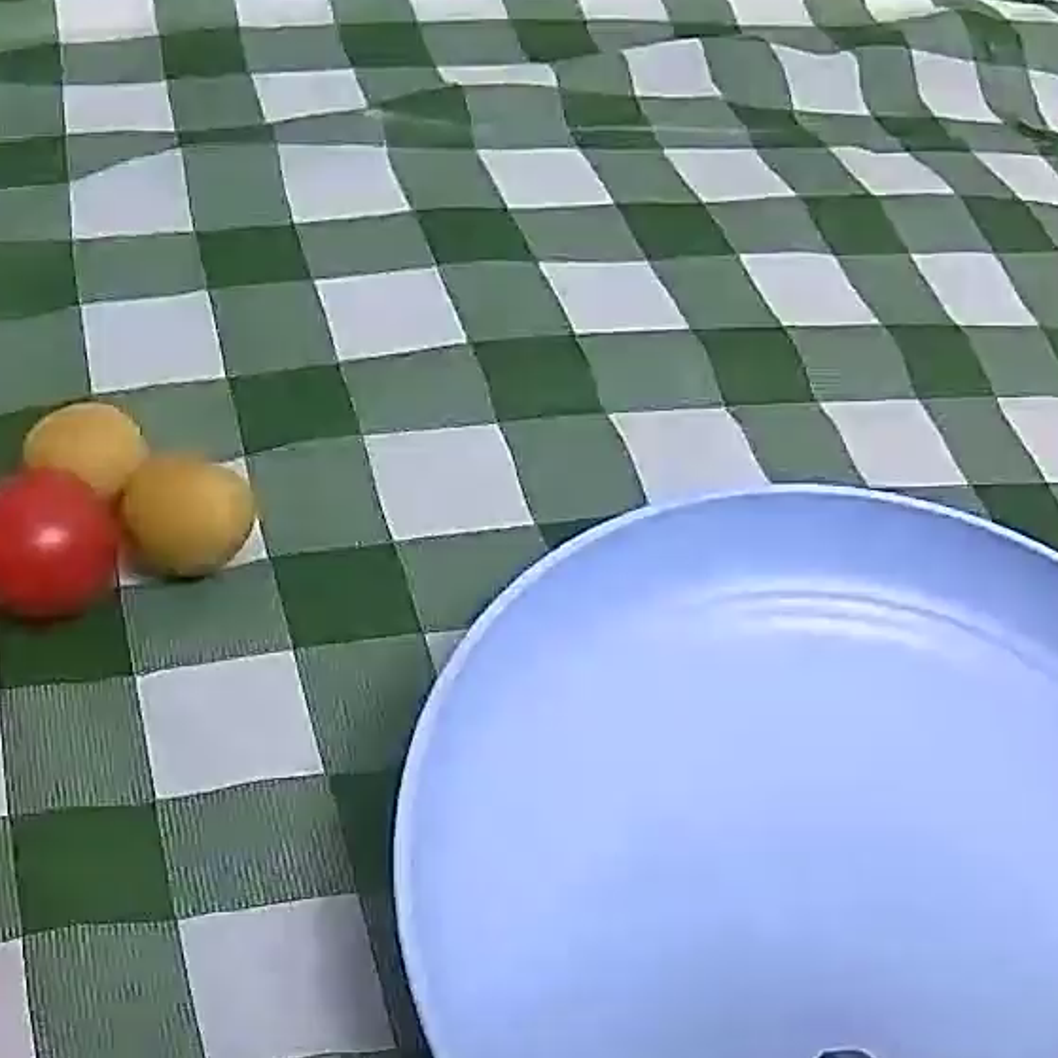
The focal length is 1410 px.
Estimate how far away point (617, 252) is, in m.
0.375
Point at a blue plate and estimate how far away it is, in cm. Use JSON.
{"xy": [759, 786], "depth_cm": 27.2}
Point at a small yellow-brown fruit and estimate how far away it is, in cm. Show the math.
Pixel: (192, 513)
Edges: (120, 515), (254, 515)
Size in pixels = 254 − 120 = 134 px
True size ≈ 2.8 cm
Depth = focal length × true size / size in pixels = 1410 × 2.8 / 134 = 29.5 cm
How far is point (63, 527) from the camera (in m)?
0.284
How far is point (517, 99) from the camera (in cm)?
41.7
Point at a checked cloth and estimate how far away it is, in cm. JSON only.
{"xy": [517, 0], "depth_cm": 45.0}
